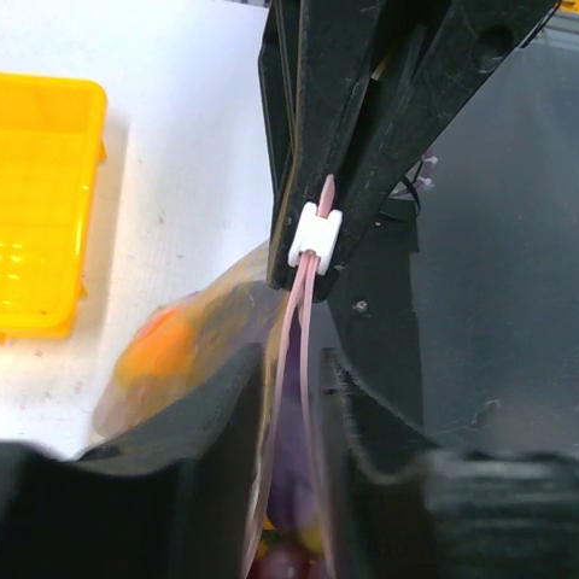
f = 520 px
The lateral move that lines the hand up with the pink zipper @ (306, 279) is 5 millimetres to the right.
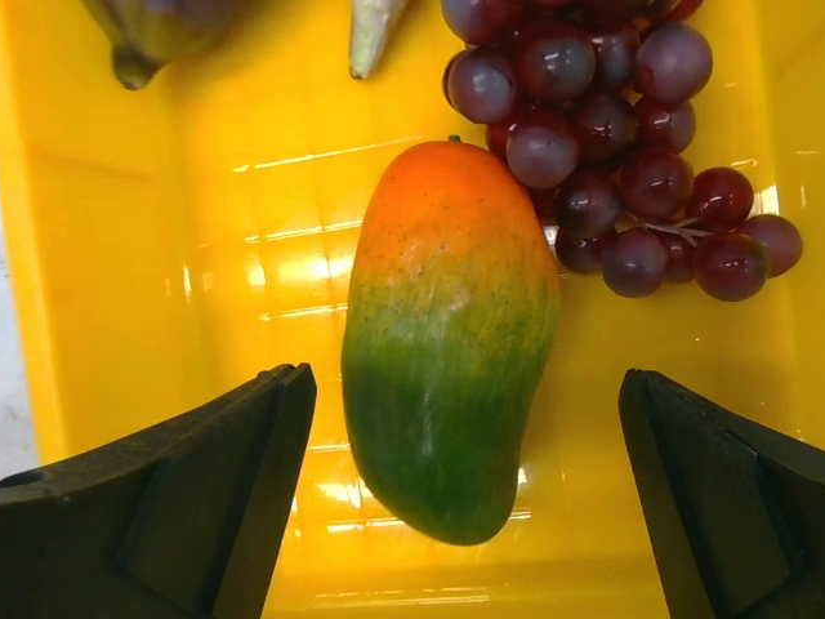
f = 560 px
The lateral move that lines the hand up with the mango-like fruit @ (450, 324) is 4 millimetres to the left.
